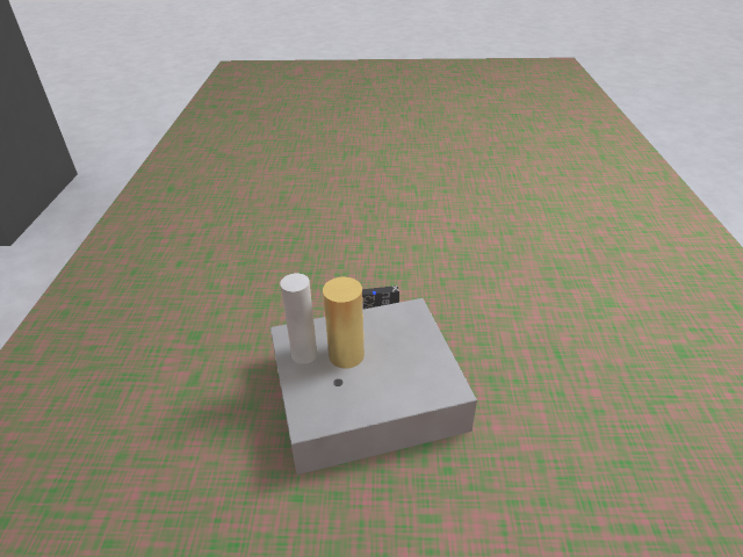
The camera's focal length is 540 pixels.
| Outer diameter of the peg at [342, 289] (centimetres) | 2.6 cm |
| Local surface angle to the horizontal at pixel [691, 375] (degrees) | 0° |
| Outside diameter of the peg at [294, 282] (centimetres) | 1.9 cm |
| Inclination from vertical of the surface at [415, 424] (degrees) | 0° |
